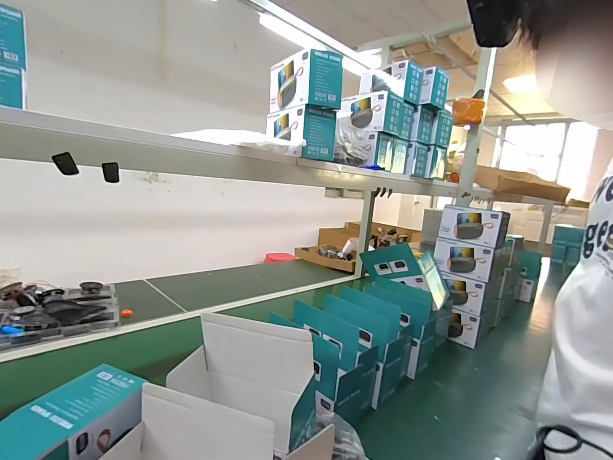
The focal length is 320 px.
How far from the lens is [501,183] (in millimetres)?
1654

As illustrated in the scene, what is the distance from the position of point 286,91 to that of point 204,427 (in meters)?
0.639

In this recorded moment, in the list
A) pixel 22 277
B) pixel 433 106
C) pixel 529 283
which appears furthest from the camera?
pixel 22 277

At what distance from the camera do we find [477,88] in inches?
49.62

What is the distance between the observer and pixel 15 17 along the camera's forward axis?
526 mm

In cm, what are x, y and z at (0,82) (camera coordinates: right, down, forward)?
(-48.6, -23.4, 51.3)

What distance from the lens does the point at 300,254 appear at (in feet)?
6.540

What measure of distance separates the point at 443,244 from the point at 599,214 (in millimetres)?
556

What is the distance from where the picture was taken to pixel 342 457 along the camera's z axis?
1.402 feet

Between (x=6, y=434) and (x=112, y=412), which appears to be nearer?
(x=6, y=434)

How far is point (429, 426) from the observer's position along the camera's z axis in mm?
662

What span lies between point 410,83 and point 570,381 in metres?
0.813

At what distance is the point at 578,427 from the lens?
1.458 feet

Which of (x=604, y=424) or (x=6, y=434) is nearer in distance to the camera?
(x=6, y=434)

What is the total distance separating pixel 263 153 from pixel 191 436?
0.459 metres

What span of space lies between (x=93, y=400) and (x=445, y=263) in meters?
0.976

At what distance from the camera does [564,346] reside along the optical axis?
485mm

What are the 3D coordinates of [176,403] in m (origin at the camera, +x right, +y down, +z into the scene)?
(-0.155, 0.207, 0.385)

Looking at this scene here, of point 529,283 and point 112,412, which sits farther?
point 529,283

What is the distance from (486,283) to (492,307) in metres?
0.308

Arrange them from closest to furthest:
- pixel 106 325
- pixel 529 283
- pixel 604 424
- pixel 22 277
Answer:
pixel 604 424 < pixel 106 325 < pixel 529 283 < pixel 22 277

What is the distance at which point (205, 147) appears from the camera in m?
0.561

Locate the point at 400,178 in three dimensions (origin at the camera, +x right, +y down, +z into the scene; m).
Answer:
(0.279, -0.153, 0.960)
